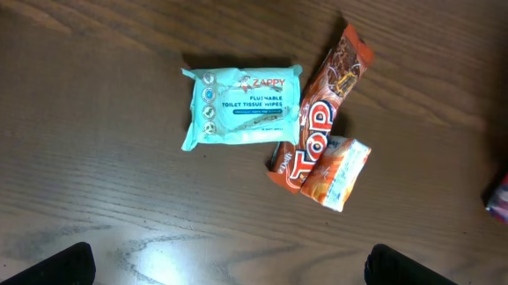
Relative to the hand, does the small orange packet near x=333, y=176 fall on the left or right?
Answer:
Right.
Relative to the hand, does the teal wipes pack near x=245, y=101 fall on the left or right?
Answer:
Right.
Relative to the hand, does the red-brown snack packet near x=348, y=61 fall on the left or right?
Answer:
Right.
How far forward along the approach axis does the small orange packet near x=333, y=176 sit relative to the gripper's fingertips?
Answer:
18.0 cm.
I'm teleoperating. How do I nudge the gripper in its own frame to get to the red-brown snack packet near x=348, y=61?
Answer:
12.3 cm right, 3.4 cm up, 23.6 cm forward.
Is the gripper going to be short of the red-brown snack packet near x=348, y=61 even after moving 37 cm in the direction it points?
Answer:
No.
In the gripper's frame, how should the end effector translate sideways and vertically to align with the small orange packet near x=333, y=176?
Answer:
10.5 cm right, 7.0 cm down.
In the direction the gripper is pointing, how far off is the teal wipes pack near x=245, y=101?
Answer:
20.0 cm.
